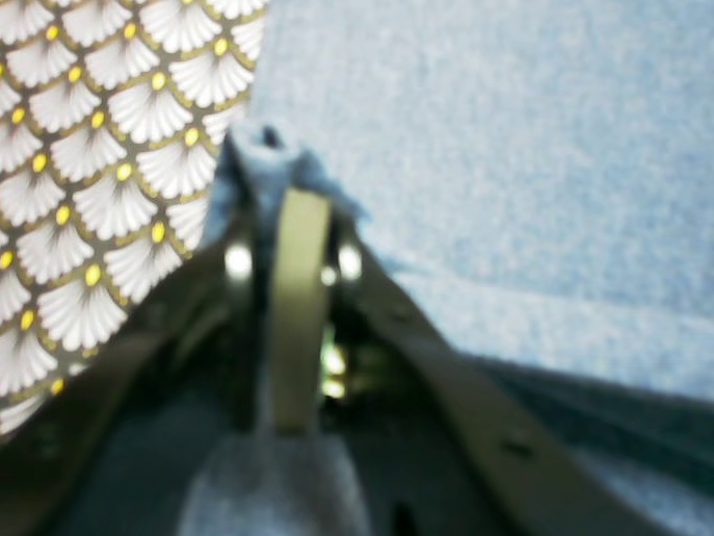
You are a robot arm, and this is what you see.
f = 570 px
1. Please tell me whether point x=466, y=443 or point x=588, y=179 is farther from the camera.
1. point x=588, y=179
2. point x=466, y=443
1.
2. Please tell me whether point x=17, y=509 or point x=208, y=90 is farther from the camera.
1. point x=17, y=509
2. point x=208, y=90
2.
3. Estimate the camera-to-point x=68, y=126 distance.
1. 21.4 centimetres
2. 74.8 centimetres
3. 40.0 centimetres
1.
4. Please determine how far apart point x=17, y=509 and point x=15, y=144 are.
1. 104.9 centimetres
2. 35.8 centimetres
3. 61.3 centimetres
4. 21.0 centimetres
4.
